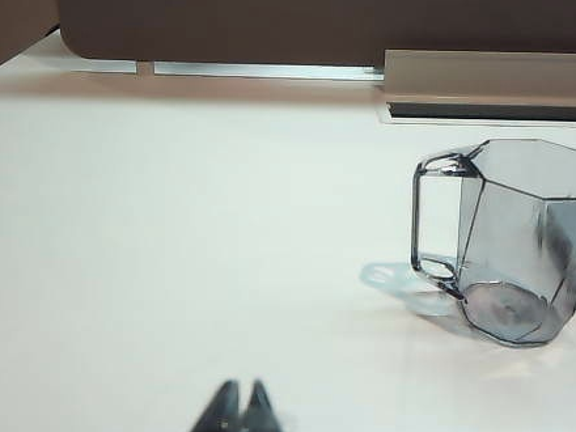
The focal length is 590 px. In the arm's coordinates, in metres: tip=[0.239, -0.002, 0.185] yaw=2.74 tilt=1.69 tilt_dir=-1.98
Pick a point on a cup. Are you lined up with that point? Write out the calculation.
Cup: at (521, 240)
Where the gripper would land if it went straight down: below the picture
Gap right in the picture ~ 0.125 m
Gap up in the picture ~ 0.204 m
Picture right, in the arm's axes = (cos(yaw), sin(yaw)) = (cos(2.74), sin(2.74)) = (-0.920, 0.391)
Picture up, in the arm's axes = (-sin(yaw), cos(yaw)) = (-0.391, -0.920)
Move = gap right * picture right + gap up * picture up = 0.125 * (-0.920, 0.391) + 0.204 * (-0.391, -0.920) = (-0.195, -0.139) m
Target = tip + move = (0.239, -0.002) + (-0.195, -0.139) = (0.044, -0.141) m
Distance to move = sqrt((-0.195)**2 + (-0.139)**2) = 0.239 m
Lined up (within 0.02 m)? 0.239 >= 0.02, so no
